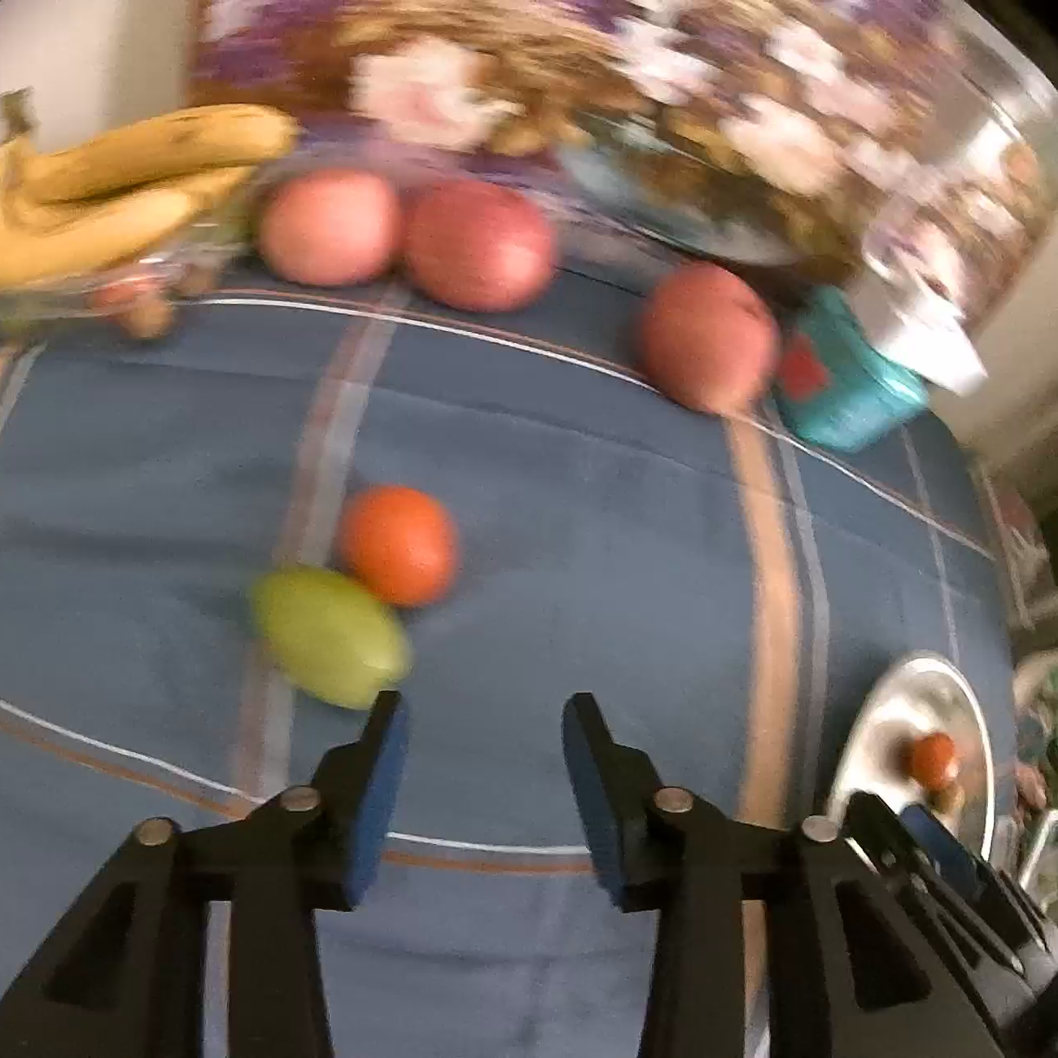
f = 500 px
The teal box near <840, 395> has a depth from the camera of 0.230 meters.
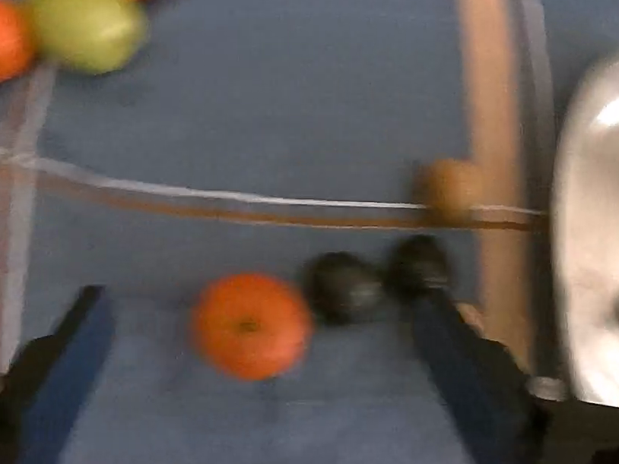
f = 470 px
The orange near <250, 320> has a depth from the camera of 0.142 meters.
